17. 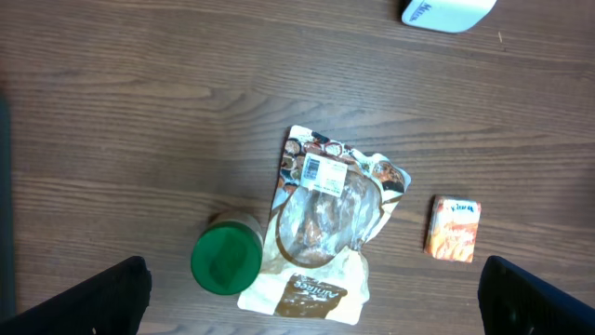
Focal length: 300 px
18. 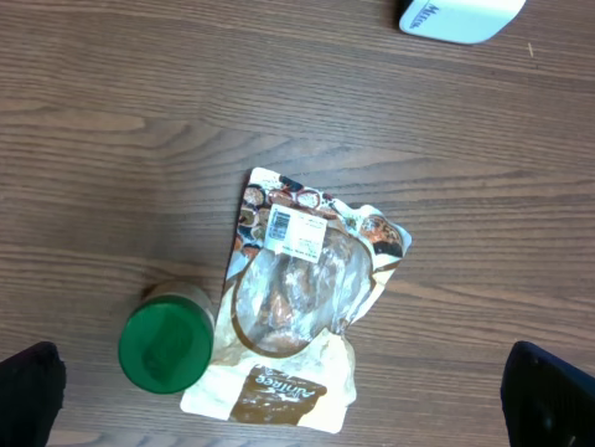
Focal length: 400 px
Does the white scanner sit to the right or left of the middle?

right

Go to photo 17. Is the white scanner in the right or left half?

right

